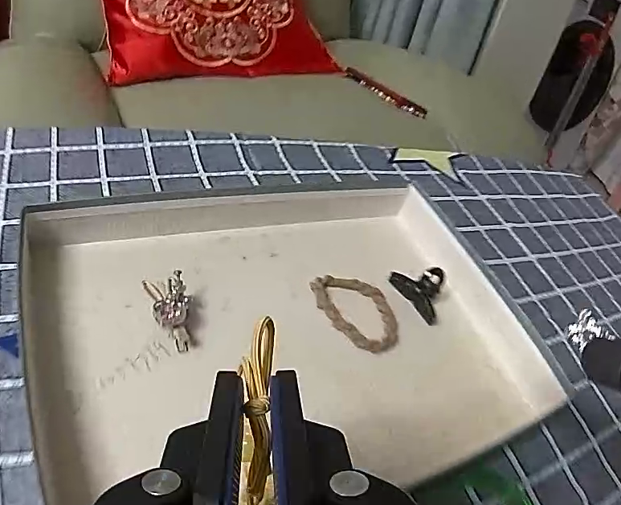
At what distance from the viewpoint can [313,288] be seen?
0.311m

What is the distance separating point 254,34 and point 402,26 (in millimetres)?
500

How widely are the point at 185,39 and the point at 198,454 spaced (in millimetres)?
756

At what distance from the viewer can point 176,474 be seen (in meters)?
0.077

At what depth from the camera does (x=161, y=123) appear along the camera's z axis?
24.88 inches

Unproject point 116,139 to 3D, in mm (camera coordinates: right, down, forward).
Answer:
(-161, -96, 386)

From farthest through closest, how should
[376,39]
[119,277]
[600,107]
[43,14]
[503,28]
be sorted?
[600,107], [376,39], [503,28], [43,14], [119,277]

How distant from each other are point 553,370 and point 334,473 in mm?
253

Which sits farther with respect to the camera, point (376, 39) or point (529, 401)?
point (376, 39)

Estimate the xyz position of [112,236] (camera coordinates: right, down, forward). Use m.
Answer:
(-0.125, -0.011, 0.296)

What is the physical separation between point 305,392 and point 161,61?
24.46 inches

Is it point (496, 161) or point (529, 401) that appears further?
point (496, 161)

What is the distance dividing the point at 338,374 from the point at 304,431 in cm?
18.4

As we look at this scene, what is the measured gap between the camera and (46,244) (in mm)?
274

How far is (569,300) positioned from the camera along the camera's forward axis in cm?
39.7

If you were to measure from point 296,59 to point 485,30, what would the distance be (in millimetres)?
524

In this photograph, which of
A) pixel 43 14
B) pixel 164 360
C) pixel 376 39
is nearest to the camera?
pixel 164 360

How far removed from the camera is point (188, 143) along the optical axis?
1.338ft

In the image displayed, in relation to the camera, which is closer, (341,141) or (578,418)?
(578,418)

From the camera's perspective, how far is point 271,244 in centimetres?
33.7

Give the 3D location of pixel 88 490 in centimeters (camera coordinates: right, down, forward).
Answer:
(-9.5, 10.6, 18.4)

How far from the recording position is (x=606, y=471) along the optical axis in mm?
271

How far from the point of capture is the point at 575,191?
0.579 metres
